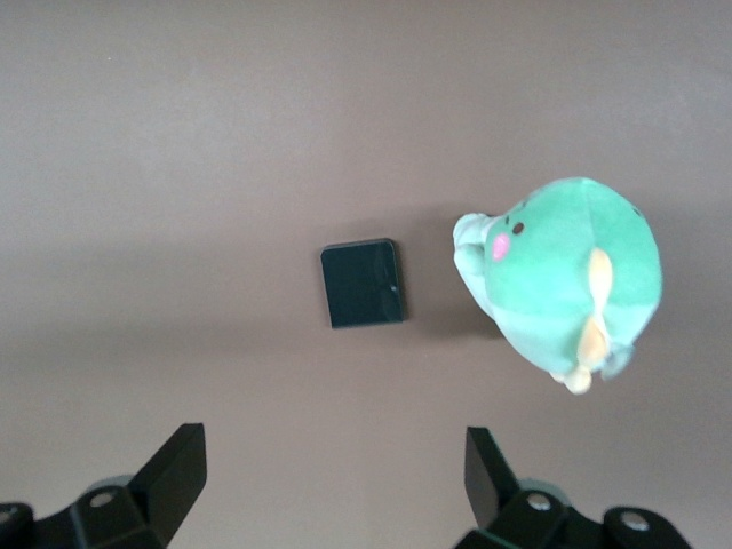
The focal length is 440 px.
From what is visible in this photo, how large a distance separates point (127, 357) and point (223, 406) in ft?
0.392

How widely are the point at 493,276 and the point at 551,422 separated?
25.9 centimetres

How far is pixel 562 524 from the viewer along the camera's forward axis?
0.098m

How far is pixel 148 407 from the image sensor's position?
0.502 m

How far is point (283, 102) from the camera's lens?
16.06 inches

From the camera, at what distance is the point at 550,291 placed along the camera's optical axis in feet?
0.831

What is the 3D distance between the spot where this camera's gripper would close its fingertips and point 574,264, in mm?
164

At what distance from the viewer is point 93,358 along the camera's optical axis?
1.617 ft

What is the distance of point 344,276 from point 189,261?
163 millimetres

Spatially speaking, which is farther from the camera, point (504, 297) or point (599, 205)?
point (504, 297)

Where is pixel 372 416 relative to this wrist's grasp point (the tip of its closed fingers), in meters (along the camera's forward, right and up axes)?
(0.314, 0.014, -0.092)

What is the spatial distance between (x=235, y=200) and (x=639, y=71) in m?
0.382

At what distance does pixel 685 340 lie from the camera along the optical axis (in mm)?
426

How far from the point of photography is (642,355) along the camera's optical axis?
0.434 m

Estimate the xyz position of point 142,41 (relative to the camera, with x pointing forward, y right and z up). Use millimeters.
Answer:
(406, -210, 218)

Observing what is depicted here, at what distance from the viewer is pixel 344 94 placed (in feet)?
1.317

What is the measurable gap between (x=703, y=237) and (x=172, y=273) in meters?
0.517

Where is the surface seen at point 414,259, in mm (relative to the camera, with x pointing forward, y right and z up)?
(433, 45, 17)

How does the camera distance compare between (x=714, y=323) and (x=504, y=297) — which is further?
(x=714, y=323)

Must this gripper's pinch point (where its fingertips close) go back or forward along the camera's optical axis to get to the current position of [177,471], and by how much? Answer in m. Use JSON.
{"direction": "back", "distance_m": 0.035}

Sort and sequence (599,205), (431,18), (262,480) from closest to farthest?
1. (599,205)
2. (431,18)
3. (262,480)

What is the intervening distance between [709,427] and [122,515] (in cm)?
53.8

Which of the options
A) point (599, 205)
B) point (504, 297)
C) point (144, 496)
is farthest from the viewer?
point (504, 297)

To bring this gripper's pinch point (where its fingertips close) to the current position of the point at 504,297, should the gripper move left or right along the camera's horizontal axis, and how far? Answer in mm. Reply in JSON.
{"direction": "right", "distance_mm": 96}

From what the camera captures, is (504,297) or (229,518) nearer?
(504,297)

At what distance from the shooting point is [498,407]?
0.462 metres

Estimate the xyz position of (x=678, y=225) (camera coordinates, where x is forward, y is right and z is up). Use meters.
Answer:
(0.401, 0.284, 0.046)
